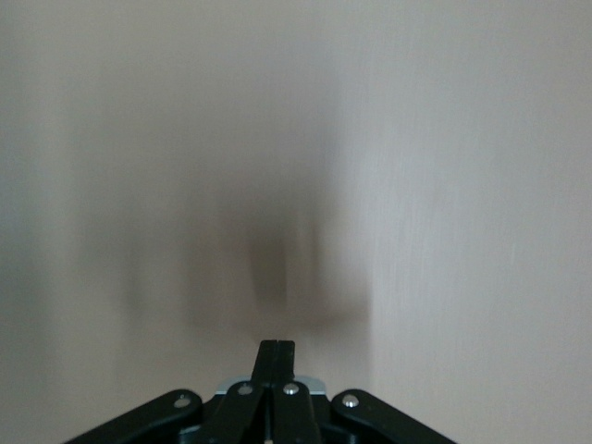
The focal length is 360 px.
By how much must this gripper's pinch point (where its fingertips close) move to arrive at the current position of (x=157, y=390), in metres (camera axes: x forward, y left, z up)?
(0.008, 0.058, -0.018)

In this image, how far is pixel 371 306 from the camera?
16.5 centimetres

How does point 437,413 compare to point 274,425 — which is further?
point 437,413

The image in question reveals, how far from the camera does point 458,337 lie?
16.3 centimetres

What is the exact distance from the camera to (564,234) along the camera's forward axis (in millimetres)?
159

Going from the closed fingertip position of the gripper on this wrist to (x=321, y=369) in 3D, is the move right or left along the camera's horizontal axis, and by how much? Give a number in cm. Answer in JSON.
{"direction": "right", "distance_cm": 2.1}

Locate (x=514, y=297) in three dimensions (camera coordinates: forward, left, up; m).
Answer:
(0.162, -0.098, -0.033)

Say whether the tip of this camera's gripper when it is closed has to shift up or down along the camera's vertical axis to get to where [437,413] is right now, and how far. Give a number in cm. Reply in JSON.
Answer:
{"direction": "down", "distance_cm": 2.6}

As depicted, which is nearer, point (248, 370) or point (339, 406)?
point (339, 406)

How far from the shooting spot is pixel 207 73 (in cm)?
15.8

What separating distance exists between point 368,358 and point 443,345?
1.37 inches

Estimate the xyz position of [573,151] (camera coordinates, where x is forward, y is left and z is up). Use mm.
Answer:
(156, -120, 33)

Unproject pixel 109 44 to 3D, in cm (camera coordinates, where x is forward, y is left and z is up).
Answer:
(15.9, 8.4, 8.1)

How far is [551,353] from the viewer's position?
16.4 cm

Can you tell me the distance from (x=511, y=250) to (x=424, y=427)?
9.9cm

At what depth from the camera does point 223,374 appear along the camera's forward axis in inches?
6.73

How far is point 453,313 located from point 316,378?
0.229ft

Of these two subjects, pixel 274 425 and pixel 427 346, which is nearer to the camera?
pixel 274 425

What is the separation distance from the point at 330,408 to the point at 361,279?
65 mm

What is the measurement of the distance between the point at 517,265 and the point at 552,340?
3.9 cm

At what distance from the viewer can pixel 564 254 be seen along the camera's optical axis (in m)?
0.160

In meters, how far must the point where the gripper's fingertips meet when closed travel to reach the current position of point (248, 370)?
0.017

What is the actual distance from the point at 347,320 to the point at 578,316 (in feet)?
0.345

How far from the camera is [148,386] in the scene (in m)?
0.172

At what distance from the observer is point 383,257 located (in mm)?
163
